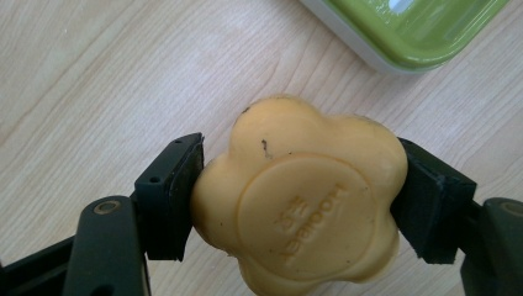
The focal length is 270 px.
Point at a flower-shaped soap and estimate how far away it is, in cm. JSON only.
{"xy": [295, 194], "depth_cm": 6.2}
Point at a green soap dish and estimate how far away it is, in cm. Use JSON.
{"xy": [400, 21], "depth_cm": 11.3}
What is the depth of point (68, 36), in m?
0.147
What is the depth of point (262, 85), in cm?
14.9
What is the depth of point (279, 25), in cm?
14.3
